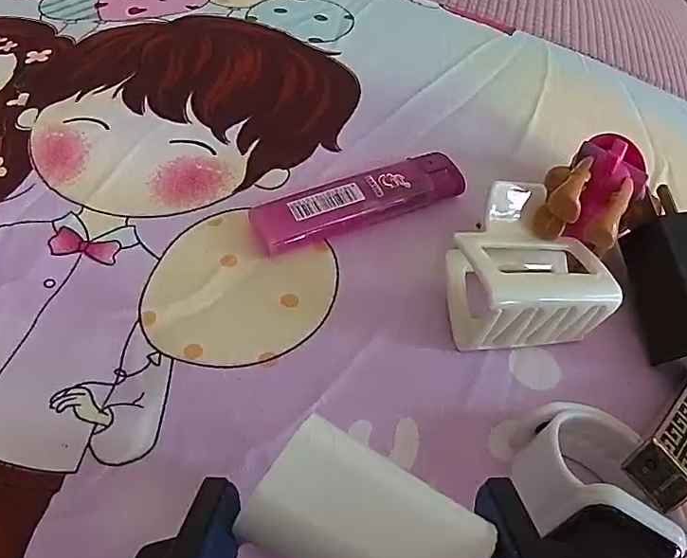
distance camera the surface at <377, 546> -> 9.0 cm.
How distant is the white charger plug seen at <355, 527> from the surface at <453, 90>? -> 23.2 cm.
Between the surface at <517, 383> and the white charger plug seen at <355, 527>, which is further from where the shot was taken? -> The surface at <517, 383>.
Please compare the surface at <414, 553> and the magenta lighter seen at <355, 205> and say which is nearer to the camera. -> The surface at <414, 553>.
Assess if the surface at <48, 175> is at a larger distance from the camera than the surface at <453, 90>. True or false? -> False.
Q: distance between the surface at <678, 341> and the magenta lighter seen at <355, 205>? -> 12.5 cm.
distance camera the surface at <541, 450> -> 14.8 cm.
Camera distance of the surface at <678, 341>? -> 18.1 cm.
